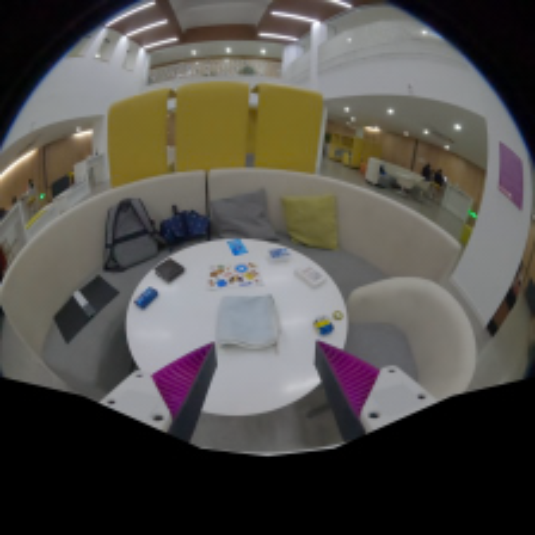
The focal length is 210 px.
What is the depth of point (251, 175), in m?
1.479
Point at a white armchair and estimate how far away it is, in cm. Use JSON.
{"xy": [438, 333], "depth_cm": 68.5}
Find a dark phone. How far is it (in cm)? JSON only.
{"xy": [168, 271], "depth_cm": 79.5}
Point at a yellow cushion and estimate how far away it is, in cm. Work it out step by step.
Position in the image: (314, 220)
Endpoints: (287, 222), (335, 222)
Size in the image = 335 - 287 = 48 px
Real size: about 35.8 cm
Distance from the camera = focal length * real size / size in the image = 210 * 35.8 / 48 = 156.6 cm
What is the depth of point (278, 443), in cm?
85.2
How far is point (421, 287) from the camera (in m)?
0.807
